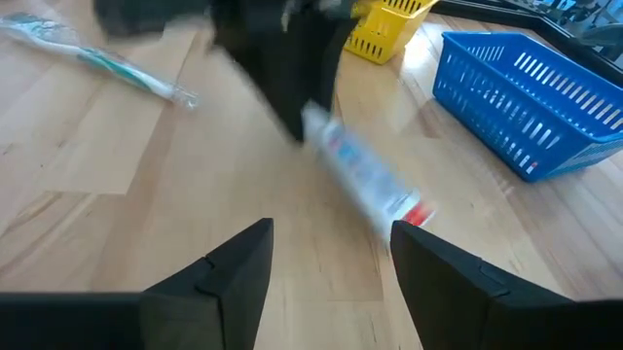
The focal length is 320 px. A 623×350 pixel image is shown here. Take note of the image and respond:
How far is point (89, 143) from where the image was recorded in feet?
0.646

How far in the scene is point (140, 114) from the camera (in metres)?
0.223

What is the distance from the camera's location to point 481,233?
20.1 cm

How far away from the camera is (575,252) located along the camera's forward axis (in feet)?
0.670

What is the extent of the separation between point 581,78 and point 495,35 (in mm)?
83

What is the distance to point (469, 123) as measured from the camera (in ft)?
0.915

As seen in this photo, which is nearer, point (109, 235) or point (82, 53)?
point (109, 235)

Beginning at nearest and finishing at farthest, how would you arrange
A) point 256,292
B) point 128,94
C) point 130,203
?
1. point 256,292
2. point 130,203
3. point 128,94

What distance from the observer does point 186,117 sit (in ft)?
0.753

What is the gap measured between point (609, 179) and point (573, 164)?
0.070 m

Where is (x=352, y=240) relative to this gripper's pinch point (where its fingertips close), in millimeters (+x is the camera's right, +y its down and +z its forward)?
(14, 18, 72)

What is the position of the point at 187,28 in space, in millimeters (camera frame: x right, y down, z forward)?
(-126, -154, 325)

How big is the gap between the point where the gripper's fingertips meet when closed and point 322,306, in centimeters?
6.1

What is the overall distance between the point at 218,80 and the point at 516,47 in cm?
29.8

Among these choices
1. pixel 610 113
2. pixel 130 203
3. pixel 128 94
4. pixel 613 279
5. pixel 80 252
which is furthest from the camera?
pixel 610 113

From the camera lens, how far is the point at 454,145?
263 millimetres

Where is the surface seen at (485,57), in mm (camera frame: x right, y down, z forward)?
(179, -121, 318)

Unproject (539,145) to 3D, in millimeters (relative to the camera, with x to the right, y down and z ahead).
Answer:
(165, -23, 224)

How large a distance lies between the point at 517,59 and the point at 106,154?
378 mm

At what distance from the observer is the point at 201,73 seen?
0.272 meters

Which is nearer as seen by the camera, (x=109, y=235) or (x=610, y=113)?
(x=109, y=235)

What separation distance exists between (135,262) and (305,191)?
10.0cm

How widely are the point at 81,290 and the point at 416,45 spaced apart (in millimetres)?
417

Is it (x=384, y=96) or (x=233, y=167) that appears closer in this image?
(x=233, y=167)

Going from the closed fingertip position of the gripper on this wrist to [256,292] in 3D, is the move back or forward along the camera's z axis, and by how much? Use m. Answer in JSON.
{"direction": "back", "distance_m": 0.025}

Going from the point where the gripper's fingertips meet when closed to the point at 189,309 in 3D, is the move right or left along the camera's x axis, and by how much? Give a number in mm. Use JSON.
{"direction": "left", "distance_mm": 29}

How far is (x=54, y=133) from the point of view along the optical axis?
19.8 centimetres
